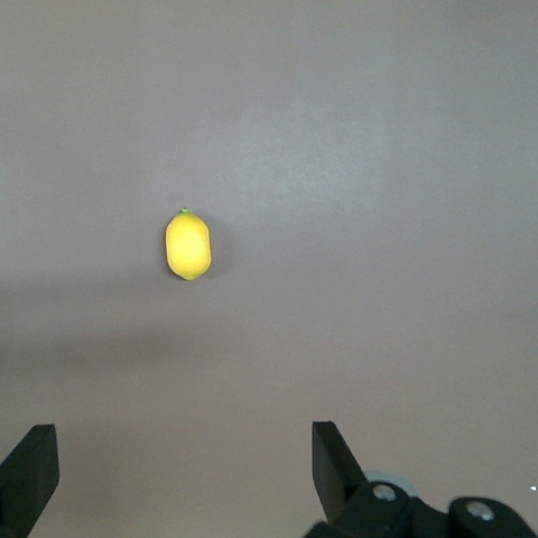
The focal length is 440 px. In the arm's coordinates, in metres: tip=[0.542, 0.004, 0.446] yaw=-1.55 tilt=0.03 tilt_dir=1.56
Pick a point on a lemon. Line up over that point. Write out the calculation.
Lemon: pixel (187, 232)
Spot straight below the gripper: (211, 276)
Error right in the picture: about -0.028 m
Error up in the picture: about 0.064 m
Picture right, in the arm's axes = (cos(yaw), sin(yaw)) = (cos(-1.55), sin(-1.55)) = (0.021, -1.000)
Picture up, in the arm's axes = (-sin(yaw), cos(yaw)) = (1.000, 0.021)
Move = error right * picture right + error up * picture up = -0.028 * (0.021, -1.000) + 0.064 * (1.000, 0.021) = (0.063, 0.029) m
New position = tip + move = (0.542, 0.004) + (0.063, 0.029) = (0.605, 0.033) m
Length of the move = sqrt(0.063^2 + 0.029^2) = 0.069 m
Lined up already (within 0.02 m)? 0.069 >= 0.02, so no
